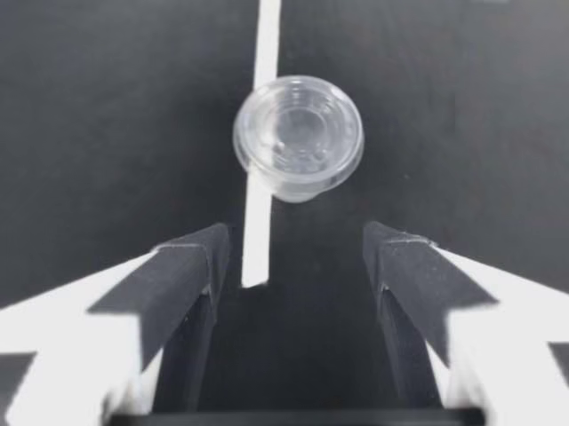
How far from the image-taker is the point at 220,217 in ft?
0.688

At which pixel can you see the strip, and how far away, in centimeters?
(259,222), 21.0 centimeters

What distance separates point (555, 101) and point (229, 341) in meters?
0.168

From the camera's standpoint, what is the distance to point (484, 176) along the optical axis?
0.736ft

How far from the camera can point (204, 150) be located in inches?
8.71

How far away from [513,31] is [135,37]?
0.551 feet

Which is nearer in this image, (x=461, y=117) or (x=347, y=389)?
(x=347, y=389)

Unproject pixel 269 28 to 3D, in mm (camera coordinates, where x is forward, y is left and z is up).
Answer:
(248, 14, 80)

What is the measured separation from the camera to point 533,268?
209 mm

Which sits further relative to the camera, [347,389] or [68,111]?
[68,111]

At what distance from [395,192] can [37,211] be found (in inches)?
5.24

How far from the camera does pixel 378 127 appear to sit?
0.231 meters

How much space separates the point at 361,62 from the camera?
0.244 metres

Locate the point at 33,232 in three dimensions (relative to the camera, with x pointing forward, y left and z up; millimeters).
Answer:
(203, 96, -8)

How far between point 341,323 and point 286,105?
7.8cm

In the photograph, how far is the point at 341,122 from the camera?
7.59 inches

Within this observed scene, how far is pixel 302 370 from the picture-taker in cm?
18.9

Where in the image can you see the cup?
[299, 138]
